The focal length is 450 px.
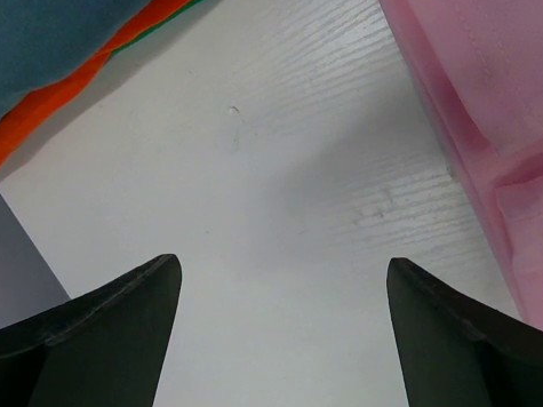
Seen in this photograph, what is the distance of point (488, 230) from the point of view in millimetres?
184

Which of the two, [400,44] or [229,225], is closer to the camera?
[400,44]

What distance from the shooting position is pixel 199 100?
22.0cm

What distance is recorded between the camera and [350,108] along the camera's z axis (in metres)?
0.19

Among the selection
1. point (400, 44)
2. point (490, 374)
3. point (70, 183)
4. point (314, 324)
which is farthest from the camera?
point (70, 183)

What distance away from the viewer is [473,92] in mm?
157

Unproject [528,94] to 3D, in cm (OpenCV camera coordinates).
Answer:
(9.4, -4.0, 15.7)

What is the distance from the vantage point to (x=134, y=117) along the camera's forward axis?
0.788 feet

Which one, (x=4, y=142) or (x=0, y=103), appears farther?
(x=4, y=142)

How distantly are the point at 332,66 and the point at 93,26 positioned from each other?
92mm

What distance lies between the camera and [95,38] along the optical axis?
0.17 m

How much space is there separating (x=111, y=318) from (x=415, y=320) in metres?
0.07

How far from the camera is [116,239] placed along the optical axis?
28.4 cm

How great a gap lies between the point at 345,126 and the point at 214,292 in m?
0.13

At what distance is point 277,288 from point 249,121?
0.09 meters

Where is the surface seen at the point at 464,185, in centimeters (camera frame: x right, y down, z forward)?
(8.1, -0.7, 18.2)

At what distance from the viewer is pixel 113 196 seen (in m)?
0.27

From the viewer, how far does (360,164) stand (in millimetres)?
199

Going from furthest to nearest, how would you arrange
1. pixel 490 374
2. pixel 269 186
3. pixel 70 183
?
pixel 70 183 > pixel 269 186 > pixel 490 374

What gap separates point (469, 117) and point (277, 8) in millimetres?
90

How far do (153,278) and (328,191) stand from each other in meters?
0.10

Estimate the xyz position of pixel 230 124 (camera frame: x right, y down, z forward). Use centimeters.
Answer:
(-2.0, -3.8, 21.8)

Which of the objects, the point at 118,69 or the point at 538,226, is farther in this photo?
the point at 118,69
